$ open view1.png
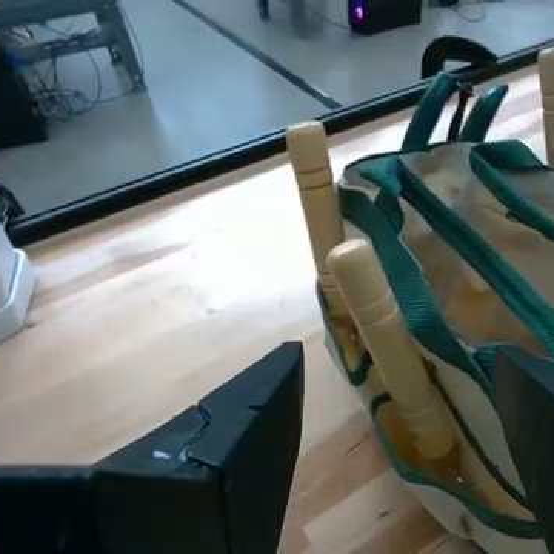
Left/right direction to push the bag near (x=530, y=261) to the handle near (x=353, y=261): left.
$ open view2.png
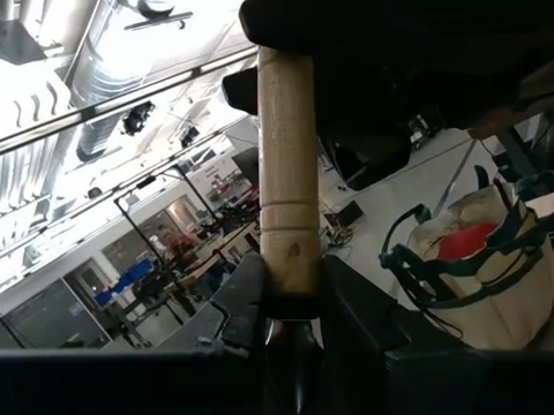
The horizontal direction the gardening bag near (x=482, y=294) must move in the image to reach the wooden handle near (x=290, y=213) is left.
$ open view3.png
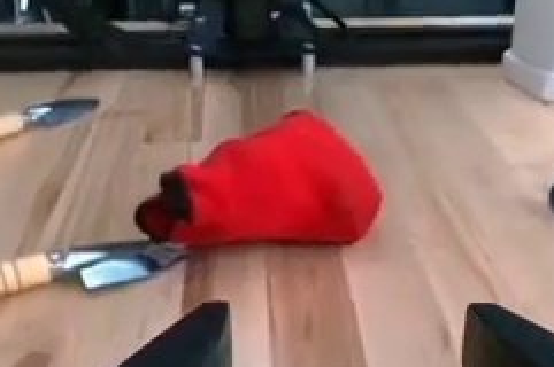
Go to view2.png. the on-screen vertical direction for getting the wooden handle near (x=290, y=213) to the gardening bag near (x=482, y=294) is down
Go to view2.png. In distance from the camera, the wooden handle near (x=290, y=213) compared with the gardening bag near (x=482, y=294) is closer.
